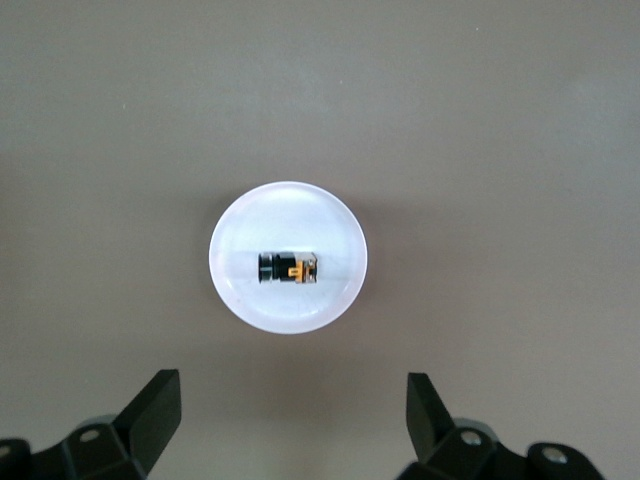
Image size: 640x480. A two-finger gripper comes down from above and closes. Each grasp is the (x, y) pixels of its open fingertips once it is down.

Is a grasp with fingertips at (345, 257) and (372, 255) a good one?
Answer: Yes

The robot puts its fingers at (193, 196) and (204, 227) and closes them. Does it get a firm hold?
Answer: No

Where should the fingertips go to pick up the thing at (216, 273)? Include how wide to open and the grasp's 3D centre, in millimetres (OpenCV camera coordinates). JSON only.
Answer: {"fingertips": [[343, 266], [372, 270]], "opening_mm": 36, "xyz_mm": [43, 33, 474]}

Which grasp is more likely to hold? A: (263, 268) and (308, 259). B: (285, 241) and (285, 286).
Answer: B

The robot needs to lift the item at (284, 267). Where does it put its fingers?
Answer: [[287, 284], [288, 243]]

